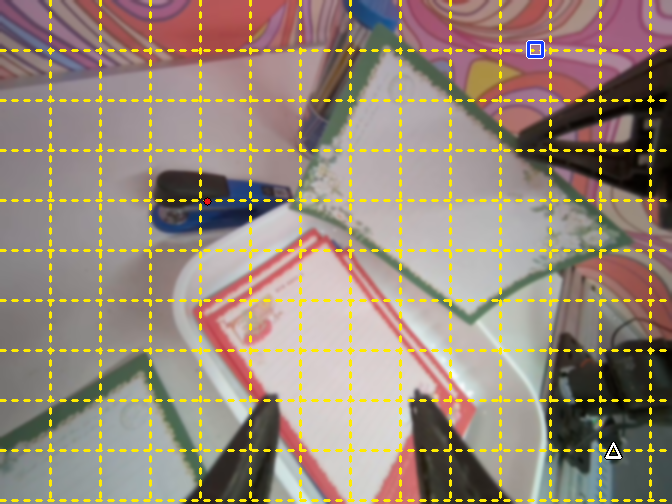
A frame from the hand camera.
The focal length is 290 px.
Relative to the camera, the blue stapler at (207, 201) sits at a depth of 30 centimetres.
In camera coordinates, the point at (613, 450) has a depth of 42 centimetres.
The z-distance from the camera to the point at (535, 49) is 50 centimetres.
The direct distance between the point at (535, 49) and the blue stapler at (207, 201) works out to 61 centimetres.
